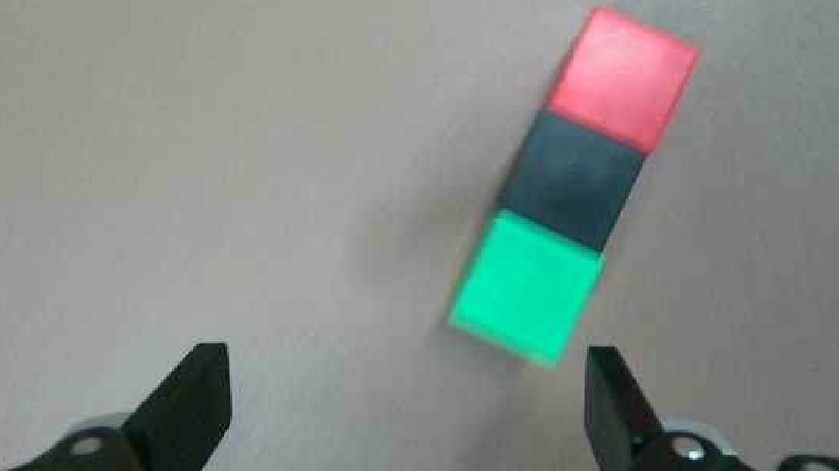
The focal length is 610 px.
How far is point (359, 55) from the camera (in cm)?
24.0
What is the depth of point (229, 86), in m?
0.244
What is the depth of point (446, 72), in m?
0.236
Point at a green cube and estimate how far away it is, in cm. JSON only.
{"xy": [531, 277], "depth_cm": 19.2}
